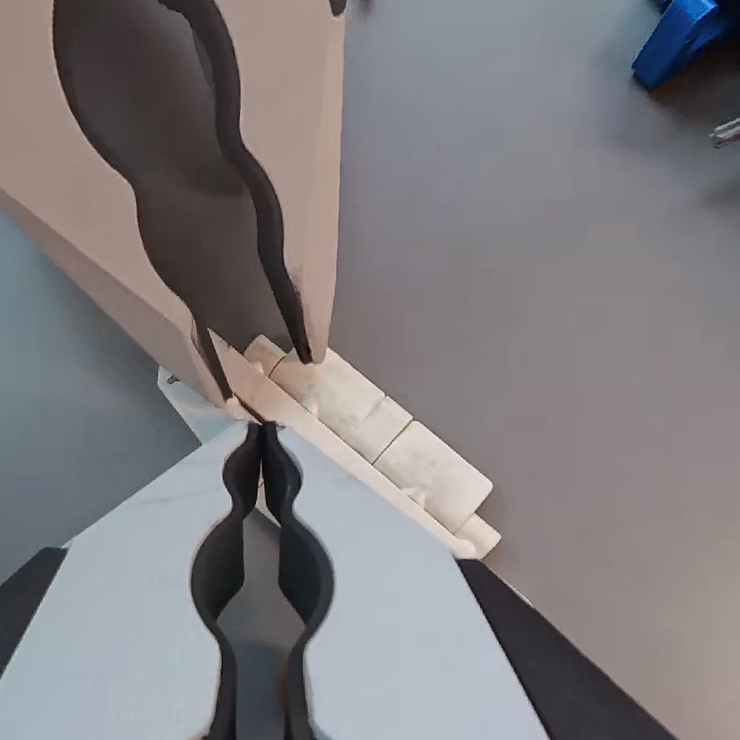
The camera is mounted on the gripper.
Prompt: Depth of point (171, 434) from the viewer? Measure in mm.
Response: About 158 millimeters

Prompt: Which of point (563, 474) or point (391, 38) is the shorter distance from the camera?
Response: Point (563, 474)

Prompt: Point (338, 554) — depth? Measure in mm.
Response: About 93 millimeters

